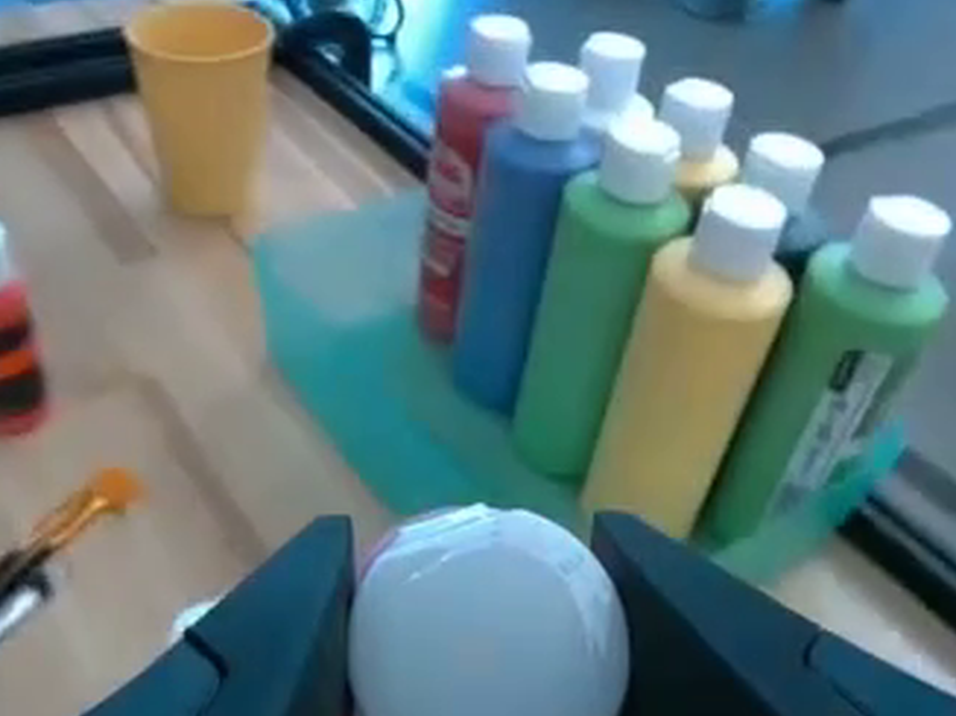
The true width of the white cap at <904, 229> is 2.5 cm.
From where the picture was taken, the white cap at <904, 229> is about 31.2 cm away.
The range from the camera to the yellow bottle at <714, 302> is 32.2 cm.
